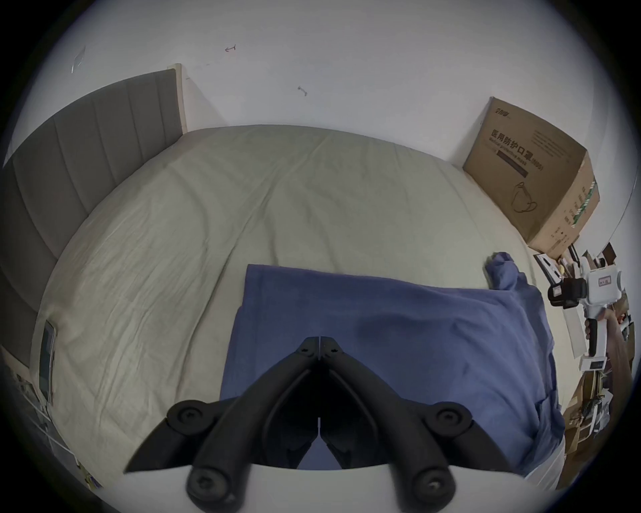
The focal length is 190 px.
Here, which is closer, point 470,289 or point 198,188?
point 470,289

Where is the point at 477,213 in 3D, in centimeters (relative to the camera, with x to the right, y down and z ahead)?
(48.0, -13.4, 44.3)

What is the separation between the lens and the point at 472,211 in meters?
0.45

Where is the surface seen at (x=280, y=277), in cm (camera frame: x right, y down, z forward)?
(-4.7, 2.3, 21.6)

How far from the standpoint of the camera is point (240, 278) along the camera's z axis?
215 millimetres

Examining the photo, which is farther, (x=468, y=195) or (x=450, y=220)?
(x=468, y=195)

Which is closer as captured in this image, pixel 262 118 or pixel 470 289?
pixel 470 289

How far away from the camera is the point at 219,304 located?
0.625ft

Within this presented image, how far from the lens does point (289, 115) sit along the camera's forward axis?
683mm

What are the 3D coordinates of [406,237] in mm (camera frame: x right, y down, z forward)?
(148, -34, 305)

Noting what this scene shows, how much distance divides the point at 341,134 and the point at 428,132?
457 mm

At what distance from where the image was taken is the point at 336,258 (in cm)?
25.4

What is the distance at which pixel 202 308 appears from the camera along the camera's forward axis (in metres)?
0.18

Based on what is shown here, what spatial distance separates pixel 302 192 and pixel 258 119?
658 millimetres

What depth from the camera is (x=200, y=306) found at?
0.603 feet

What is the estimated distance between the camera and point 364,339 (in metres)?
0.18

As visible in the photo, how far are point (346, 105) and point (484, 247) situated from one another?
2.501ft

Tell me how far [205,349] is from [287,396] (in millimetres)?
147

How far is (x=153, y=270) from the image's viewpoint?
0.649 feet

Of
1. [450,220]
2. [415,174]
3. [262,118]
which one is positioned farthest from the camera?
[262,118]

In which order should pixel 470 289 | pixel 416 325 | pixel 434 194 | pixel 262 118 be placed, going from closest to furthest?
pixel 416 325, pixel 470 289, pixel 434 194, pixel 262 118

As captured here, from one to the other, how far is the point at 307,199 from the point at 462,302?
1.016 ft

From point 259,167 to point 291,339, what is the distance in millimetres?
380
